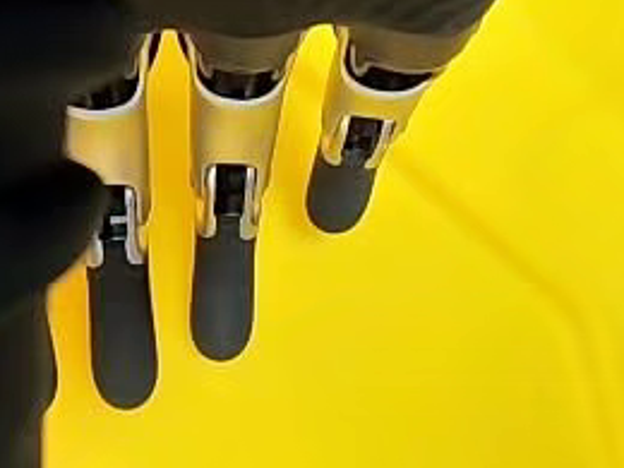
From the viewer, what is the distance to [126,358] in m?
0.145

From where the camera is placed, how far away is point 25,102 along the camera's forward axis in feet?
0.174

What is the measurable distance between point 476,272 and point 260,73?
4.05 inches

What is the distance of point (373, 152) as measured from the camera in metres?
0.146

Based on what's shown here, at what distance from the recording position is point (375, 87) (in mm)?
124

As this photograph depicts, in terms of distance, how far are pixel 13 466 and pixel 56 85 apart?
3.4 centimetres

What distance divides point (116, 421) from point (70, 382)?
0.045ft

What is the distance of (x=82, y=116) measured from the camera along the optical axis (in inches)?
4.53

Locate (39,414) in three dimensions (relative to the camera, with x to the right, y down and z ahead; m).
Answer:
(-0.026, 0.017, 0.065)

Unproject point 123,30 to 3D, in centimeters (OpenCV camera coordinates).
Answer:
(-1.6, -1.8, 6.2)

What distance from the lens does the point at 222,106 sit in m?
0.128

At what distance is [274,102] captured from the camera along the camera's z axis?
0.428ft

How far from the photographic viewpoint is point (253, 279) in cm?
15.7

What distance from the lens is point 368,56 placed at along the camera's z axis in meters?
0.114

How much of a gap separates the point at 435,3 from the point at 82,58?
0.044 metres

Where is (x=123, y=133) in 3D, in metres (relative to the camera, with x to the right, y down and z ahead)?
(-0.032, -0.017, 0.122)
